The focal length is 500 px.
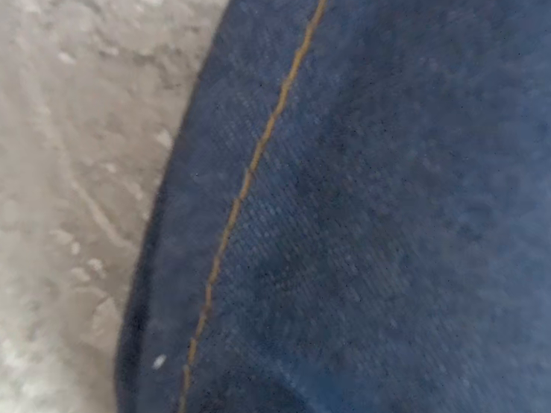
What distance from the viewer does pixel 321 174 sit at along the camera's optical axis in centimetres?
8.4

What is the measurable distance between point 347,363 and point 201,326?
0.087ft

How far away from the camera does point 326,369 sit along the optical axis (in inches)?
3.42

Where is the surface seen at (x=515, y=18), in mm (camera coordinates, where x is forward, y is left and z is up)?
(74, -34, 25)

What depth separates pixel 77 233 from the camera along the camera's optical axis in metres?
0.084

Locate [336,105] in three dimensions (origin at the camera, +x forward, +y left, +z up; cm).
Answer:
(8.3, -1.0, 1.5)

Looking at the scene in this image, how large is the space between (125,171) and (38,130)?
1.4cm

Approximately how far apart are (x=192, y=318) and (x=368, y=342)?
31 millimetres

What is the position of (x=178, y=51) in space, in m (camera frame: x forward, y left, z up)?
(0.083, 0.015, 0.022)

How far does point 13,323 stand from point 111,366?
1.7 centimetres

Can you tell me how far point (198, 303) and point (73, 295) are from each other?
2.1 cm

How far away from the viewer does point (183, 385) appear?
0.084 meters

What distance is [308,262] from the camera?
84 mm

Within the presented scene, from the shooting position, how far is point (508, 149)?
0.076 meters

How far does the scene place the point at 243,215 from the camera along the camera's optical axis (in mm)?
84

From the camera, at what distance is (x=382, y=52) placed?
8.1cm

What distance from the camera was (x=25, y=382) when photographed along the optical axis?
86 millimetres

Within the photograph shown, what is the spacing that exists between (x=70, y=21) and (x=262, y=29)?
29mm
